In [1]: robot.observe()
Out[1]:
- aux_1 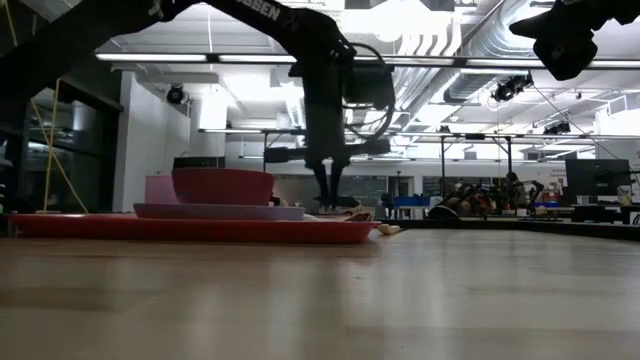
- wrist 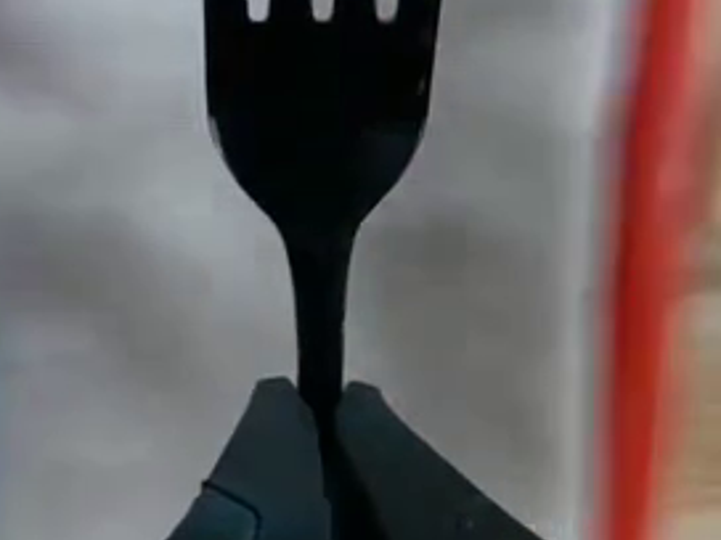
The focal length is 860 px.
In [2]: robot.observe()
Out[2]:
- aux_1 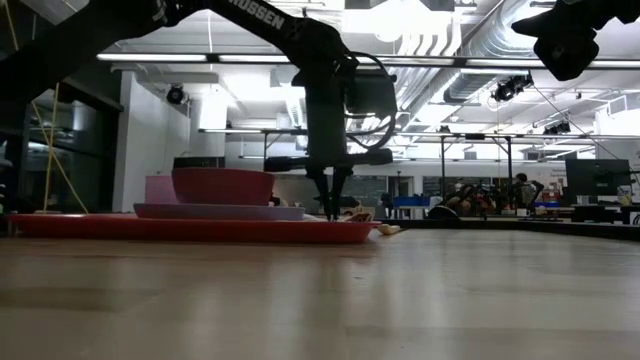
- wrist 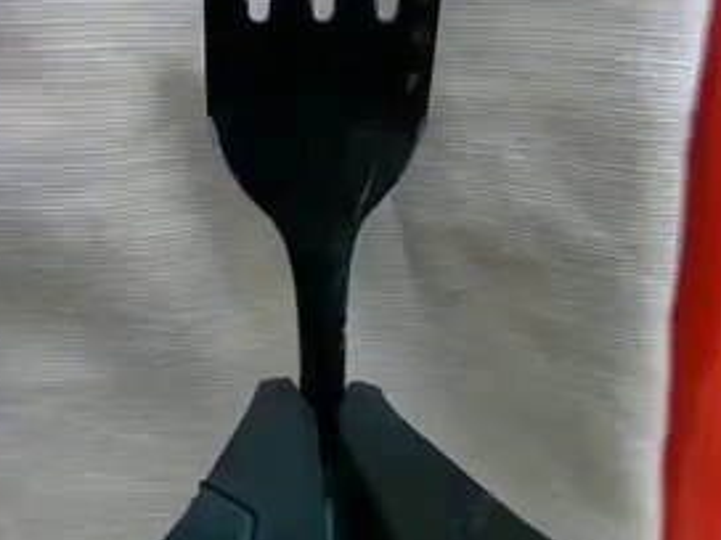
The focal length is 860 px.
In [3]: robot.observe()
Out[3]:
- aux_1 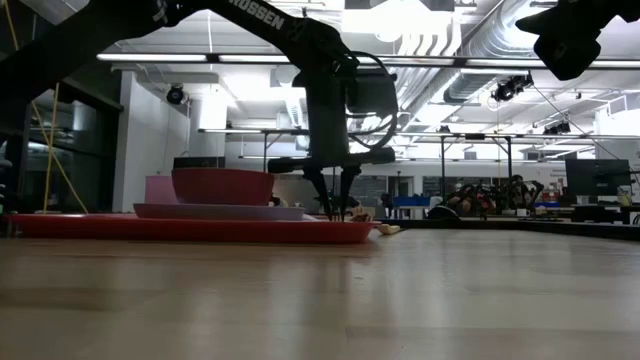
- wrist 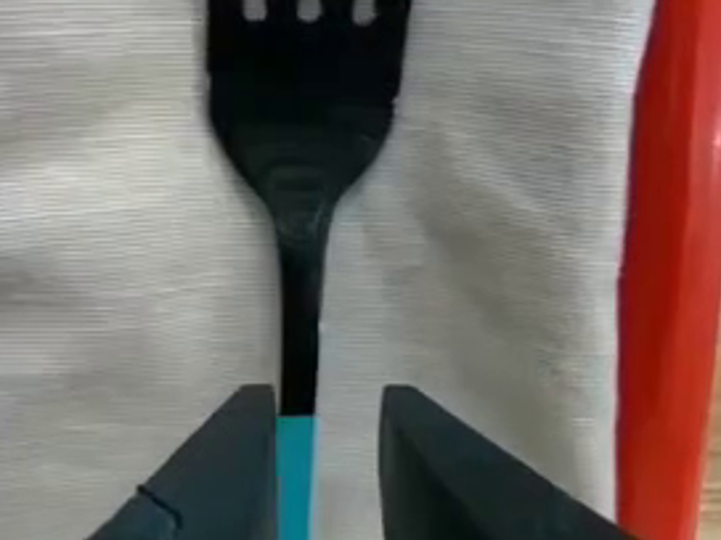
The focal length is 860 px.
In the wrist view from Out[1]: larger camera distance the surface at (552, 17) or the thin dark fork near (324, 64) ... The surface at (552, 17).
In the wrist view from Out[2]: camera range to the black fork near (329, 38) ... 10 centimetres.
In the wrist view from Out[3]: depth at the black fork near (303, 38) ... 11 centimetres.
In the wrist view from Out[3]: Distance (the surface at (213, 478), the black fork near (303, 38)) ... 6 centimetres.
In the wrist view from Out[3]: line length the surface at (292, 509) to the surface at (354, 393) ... 2 centimetres.
